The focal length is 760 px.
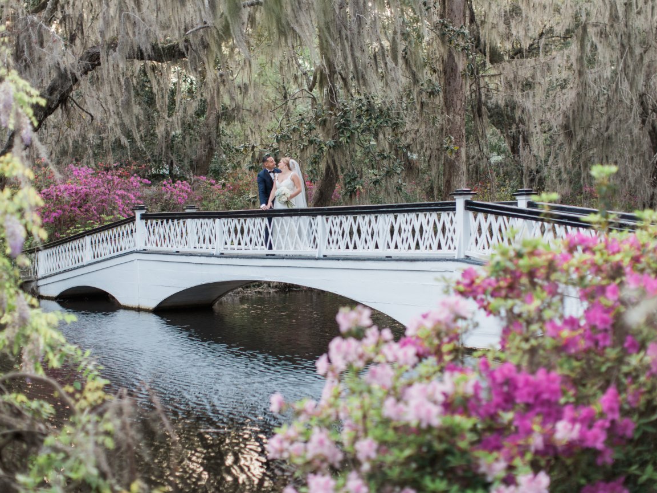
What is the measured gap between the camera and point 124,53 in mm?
14295

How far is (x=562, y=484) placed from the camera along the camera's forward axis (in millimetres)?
3622

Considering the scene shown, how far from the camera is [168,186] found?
19.1 meters

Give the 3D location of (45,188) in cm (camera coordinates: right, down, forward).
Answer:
(-659, -134, 1776)

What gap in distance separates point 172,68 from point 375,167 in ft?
22.7

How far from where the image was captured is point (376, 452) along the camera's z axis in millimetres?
3041

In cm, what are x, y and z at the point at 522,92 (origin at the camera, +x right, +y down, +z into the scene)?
(478, -380, 1891)

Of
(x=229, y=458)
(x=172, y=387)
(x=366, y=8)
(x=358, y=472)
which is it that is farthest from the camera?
(x=366, y=8)

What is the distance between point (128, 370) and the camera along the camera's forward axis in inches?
363

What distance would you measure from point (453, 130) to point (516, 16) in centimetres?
509

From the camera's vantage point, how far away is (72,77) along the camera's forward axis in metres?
14.7

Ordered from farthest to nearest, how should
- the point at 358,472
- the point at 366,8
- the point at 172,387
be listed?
the point at 366,8 > the point at 172,387 > the point at 358,472

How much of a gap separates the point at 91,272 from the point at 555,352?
45.8 feet

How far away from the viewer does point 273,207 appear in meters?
13.1

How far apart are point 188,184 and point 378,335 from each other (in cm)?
1720

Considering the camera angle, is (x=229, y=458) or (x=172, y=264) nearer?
(x=229, y=458)

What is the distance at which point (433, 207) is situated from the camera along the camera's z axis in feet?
31.3

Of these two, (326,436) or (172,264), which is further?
(172,264)

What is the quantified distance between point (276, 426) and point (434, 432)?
12.9 ft

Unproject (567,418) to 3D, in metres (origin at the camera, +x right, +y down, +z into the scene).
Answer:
(0.95, 0.68, 3.04)

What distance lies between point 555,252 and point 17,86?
9.94 feet

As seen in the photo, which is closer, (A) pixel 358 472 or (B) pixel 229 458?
(A) pixel 358 472

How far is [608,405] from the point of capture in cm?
313
